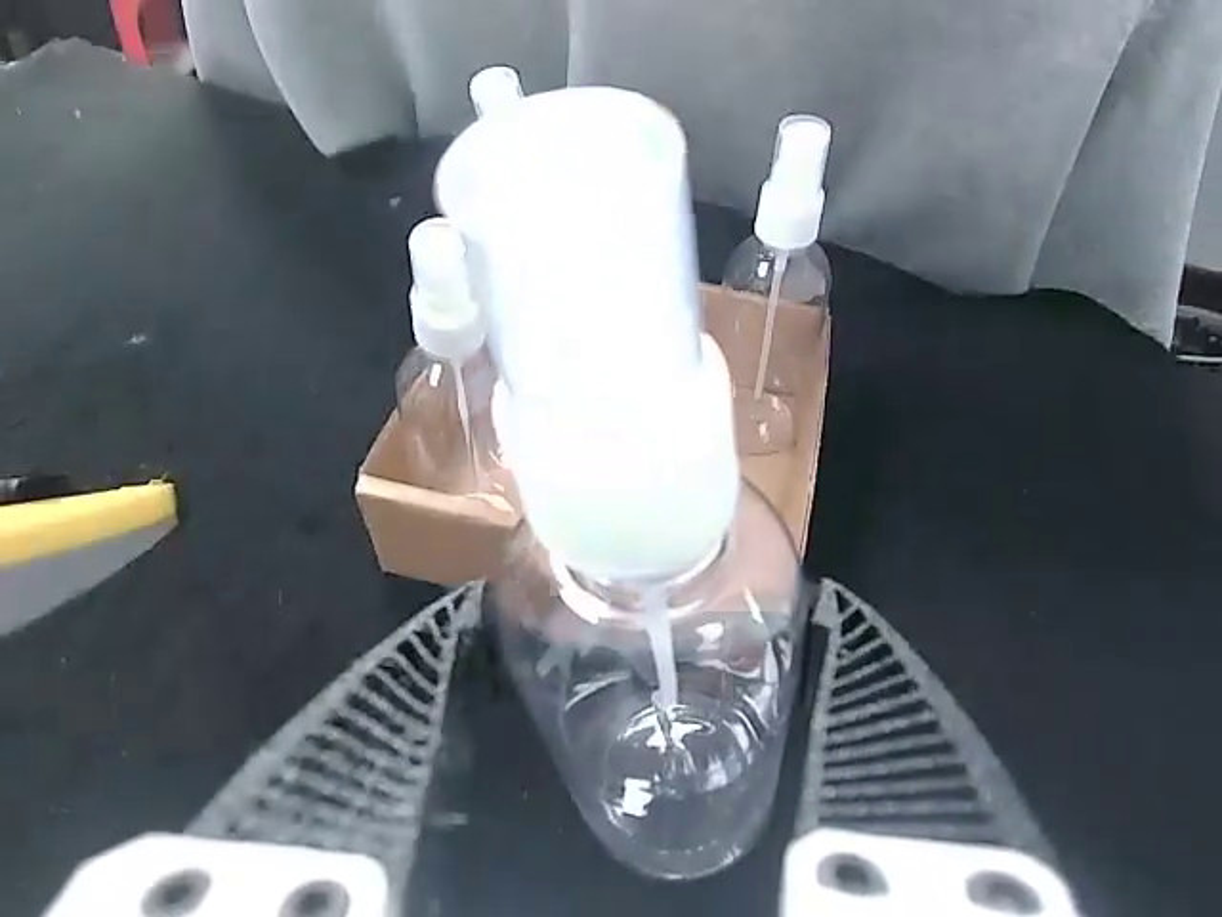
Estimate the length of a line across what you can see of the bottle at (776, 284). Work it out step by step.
True size: about 4.0 cm
Opposite edges: (724, 284), (829, 284)
Size in the image = 829 - 724 = 105 px
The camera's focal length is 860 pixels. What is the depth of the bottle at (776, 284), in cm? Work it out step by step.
Distance from the camera = focal length * true size / size in the image = 860 * 4.0 / 105 = 32.8 cm
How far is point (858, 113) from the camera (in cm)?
38.9
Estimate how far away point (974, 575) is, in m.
0.319
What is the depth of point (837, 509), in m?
0.338
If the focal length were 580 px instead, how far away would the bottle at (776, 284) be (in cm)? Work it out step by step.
Distance from the camera = focal length * true size / size in the image = 580 * 4.0 / 105 = 22.1 cm
